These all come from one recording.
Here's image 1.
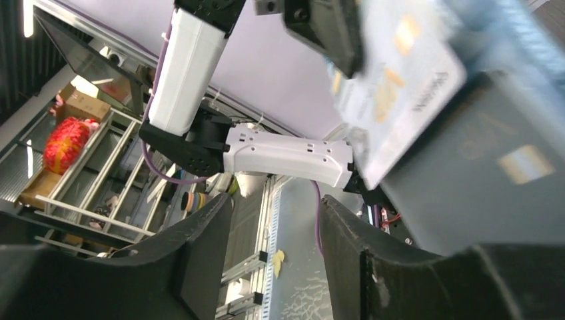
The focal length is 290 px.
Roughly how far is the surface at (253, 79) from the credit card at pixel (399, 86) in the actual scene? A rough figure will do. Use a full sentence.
The actual distance between the surface at (253, 79) and the credit card at pixel (399, 86) is close to 65 cm.
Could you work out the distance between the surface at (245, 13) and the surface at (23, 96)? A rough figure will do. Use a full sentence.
The surface at (245, 13) and the surface at (23, 96) are 442 cm apart.
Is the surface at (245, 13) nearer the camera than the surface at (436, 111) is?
No.
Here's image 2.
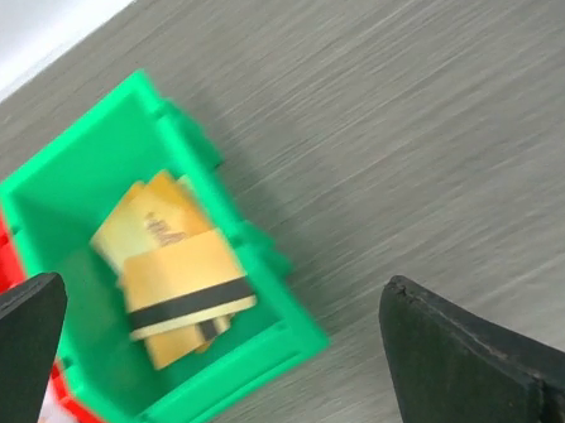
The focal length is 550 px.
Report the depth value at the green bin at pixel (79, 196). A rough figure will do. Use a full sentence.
From the viewpoint of this photo, the green bin at pixel (79, 196) is 34 cm away.
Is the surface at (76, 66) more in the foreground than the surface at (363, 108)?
No.
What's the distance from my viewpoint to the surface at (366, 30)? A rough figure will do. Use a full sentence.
Seen from the camera, the surface at (366, 30) lies at a depth of 36 cm.
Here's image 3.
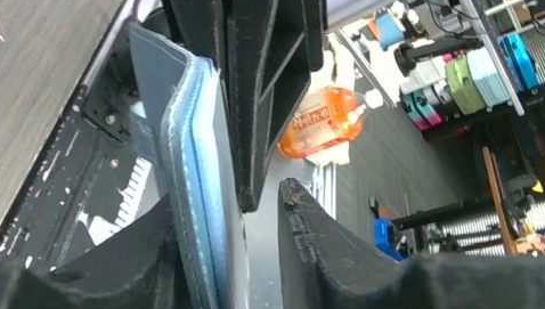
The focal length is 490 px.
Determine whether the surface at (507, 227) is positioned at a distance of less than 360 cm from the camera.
Yes.
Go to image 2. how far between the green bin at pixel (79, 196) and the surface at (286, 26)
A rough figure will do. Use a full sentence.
The real-world distance between the green bin at pixel (79, 196) and the surface at (286, 26) is approximately 18 cm.
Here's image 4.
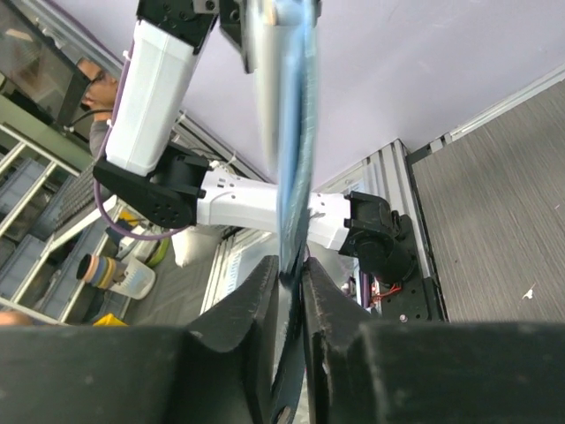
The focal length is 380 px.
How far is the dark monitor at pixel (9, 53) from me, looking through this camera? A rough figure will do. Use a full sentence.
The dark monitor at pixel (9, 53) is at a depth of 65 cm.
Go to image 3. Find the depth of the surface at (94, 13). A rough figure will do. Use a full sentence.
The distance between the lens and the surface at (94, 13) is 64 cm.
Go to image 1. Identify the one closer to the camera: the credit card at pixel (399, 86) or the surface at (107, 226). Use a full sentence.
Between the credit card at pixel (399, 86) and the surface at (107, 226), the one that comes first in depth is the credit card at pixel (399, 86).
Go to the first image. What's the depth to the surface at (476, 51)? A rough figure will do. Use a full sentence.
The distance from the camera to the surface at (476, 51) is 8 cm.
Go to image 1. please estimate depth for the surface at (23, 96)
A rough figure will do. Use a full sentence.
From the lens, the surface at (23, 96) is about 362 cm away.
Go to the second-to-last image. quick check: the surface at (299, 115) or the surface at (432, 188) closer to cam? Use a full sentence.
The surface at (299, 115) and the surface at (432, 188) differ in depth, and the closer of them is the surface at (299, 115).
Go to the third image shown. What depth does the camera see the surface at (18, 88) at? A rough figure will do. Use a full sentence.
The surface at (18, 88) lies at roughly 51 cm from the camera.
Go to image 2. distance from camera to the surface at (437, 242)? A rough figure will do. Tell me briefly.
The depth of the surface at (437, 242) is 31 cm.
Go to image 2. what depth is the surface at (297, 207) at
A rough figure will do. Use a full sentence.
The distance between the camera and the surface at (297, 207) comes out to 34 cm.
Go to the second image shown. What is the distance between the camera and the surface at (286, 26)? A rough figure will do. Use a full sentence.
The distance between the camera and the surface at (286, 26) comes out to 38 cm.
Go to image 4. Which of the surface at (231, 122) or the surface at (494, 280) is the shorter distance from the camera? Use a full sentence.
Of the surface at (231, 122) and the surface at (494, 280), the one in front from the camera's view is the surface at (494, 280).
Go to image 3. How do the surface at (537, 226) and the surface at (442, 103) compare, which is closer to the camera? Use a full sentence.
Checking the surface at (537, 226) against the surface at (442, 103), the one with less depth is the surface at (537, 226).
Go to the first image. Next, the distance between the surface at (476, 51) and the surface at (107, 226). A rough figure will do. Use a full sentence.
Going straight from the surface at (476, 51) to the surface at (107, 226) covers 401 cm.
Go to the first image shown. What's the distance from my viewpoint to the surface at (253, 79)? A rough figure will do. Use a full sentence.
The surface at (253, 79) has a depth from the camera of 71 cm.
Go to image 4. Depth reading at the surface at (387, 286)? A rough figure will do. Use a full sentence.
The range from the camera to the surface at (387, 286) is 56 cm.
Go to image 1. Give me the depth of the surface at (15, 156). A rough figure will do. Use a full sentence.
Relative to the camera, the surface at (15, 156) sits at a depth of 351 cm.
